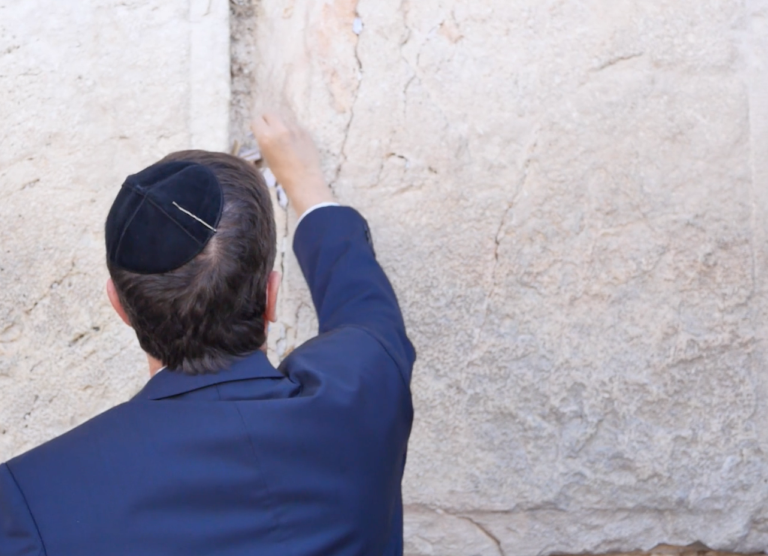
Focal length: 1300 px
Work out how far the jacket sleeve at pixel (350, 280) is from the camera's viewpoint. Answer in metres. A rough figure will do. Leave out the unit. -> 1.5
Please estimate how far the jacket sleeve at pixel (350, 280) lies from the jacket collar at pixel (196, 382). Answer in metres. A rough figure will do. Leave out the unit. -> 0.3
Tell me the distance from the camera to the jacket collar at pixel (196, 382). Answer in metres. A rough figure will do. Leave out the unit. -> 1.3
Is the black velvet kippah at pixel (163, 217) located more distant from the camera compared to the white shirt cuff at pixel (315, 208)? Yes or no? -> No.
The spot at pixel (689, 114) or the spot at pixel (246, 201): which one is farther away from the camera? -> spot at pixel (689, 114)
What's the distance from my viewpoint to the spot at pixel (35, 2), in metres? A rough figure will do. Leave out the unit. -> 1.7
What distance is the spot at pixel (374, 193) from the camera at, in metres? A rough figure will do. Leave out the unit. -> 1.7
